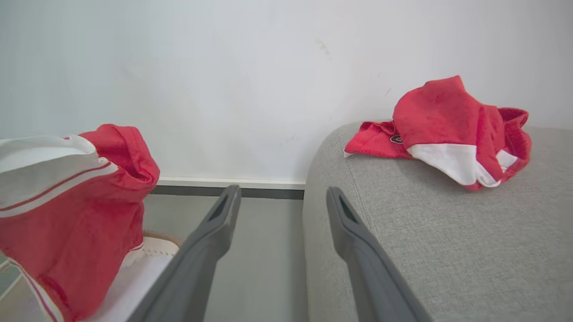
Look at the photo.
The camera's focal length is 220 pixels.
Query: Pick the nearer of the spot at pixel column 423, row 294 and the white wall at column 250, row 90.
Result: The spot at pixel column 423, row 294 is closest.
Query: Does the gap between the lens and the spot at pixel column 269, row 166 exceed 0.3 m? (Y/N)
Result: Y.
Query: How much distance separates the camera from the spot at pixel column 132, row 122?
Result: I'd estimate 53.8 cm.
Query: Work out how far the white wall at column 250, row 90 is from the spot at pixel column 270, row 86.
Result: roughly 4.6 cm
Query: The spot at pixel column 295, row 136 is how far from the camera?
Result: Close to 56.5 cm.
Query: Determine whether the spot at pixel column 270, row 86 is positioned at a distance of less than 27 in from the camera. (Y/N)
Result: Y.
